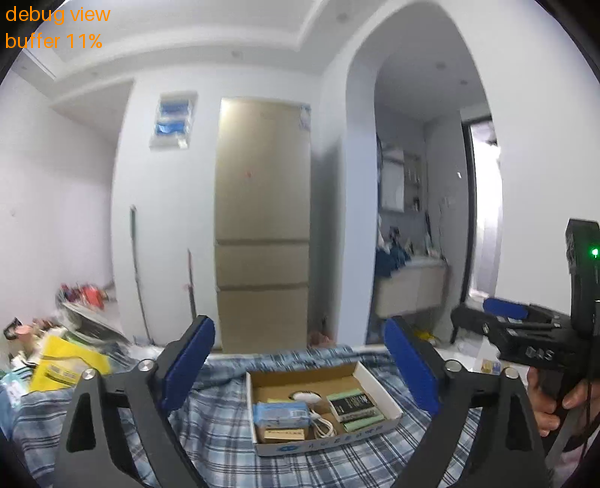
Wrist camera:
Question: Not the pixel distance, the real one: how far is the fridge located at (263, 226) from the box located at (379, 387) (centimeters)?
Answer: about 100cm

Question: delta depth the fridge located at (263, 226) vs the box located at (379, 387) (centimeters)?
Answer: about 85cm

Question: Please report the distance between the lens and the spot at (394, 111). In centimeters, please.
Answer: about 190cm

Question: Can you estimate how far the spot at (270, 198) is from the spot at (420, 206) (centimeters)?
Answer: about 165cm

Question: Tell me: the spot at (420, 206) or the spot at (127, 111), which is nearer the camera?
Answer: the spot at (127, 111)

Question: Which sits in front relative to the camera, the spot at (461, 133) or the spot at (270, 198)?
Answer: the spot at (270, 198)

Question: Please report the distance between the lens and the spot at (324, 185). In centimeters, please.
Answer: about 171cm

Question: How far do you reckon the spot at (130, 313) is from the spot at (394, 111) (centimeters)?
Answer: about 310cm

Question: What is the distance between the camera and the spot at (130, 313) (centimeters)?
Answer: about 148cm

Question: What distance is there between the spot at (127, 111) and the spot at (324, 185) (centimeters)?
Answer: about 183cm

